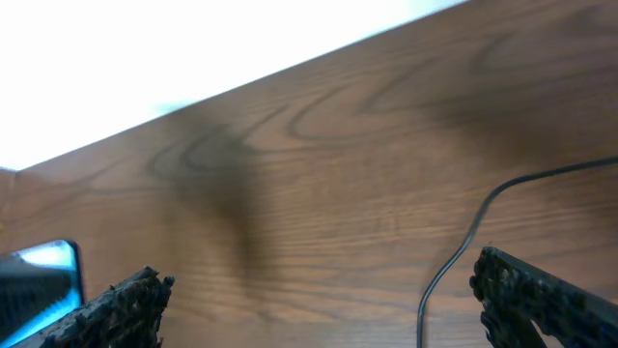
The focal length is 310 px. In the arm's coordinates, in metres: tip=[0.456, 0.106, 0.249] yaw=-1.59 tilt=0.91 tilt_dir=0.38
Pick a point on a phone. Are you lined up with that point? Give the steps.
Phone: pixel (42, 289)
Where the gripper would land if lowered vertically: (421, 295)
Offset right in the image ≈ -0.226 m
Offset up in the image ≈ 0.001 m
Image right, in the arm's axes = (cos(yaw), sin(yaw)) = (cos(-1.59), sin(-1.59)) = (-0.019, -1.000)
Image up, in the arm's axes = (-sin(yaw), cos(yaw)) = (1.000, -0.019)
Move = offset right · image right + offset up · image up = -0.226 · (-0.019, -1.000) + 0.001 · (1.000, -0.019) = (0.005, 0.226) m
Target = tip + move = (0.456, 0.106) + (0.005, 0.226) = (0.461, 0.332) m
Distance to move = √(0.005² + 0.226²) = 0.226 m
Lined up (within 0.02 m)? 0.226 ≥ 0.02, so no
